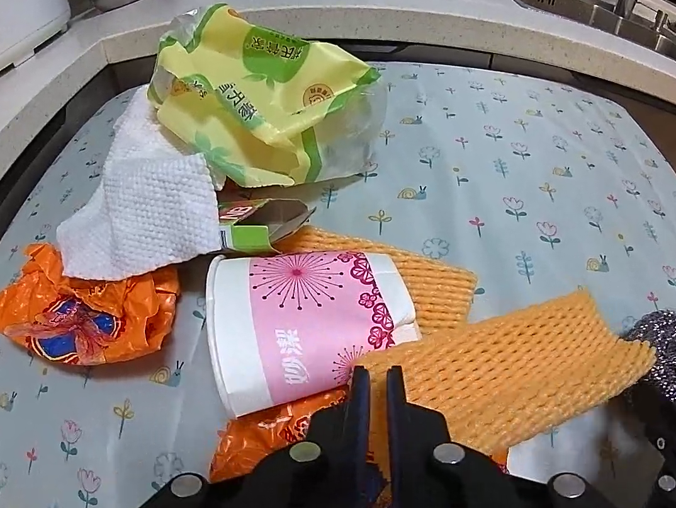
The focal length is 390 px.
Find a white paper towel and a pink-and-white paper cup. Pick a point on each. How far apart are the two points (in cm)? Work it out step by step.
White paper towel: pixel (144, 220), depth ≈ 17.7 cm
Pink-and-white paper cup: pixel (308, 321), depth ≈ 14.9 cm
Offset across the image ≈ 10.7 cm
Depth offset = 17.7 − 14.9 = 2.8 cm
Distance = √(offset across the image² + depth offset²) = √(10.7² + 2.8²) = 11.1 cm
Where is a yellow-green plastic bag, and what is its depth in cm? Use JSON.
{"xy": [257, 100], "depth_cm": 21.3}
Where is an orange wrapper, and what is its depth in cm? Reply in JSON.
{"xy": [264, 434], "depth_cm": 14.3}
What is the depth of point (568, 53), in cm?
37.1
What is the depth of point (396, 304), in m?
0.16
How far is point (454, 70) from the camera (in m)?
0.40
